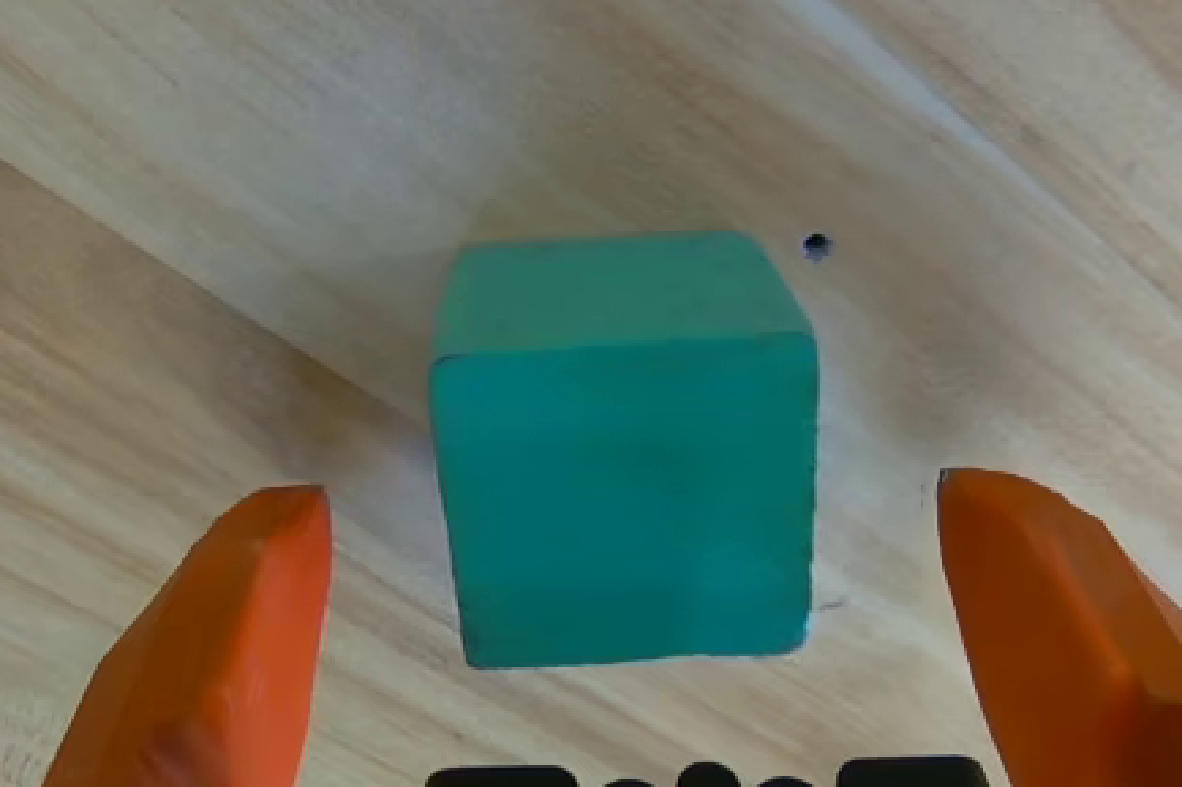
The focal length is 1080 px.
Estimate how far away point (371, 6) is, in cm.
13.2
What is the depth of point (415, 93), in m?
0.136
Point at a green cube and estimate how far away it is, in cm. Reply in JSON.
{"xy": [622, 382], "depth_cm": 11.1}
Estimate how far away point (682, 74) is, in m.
0.136
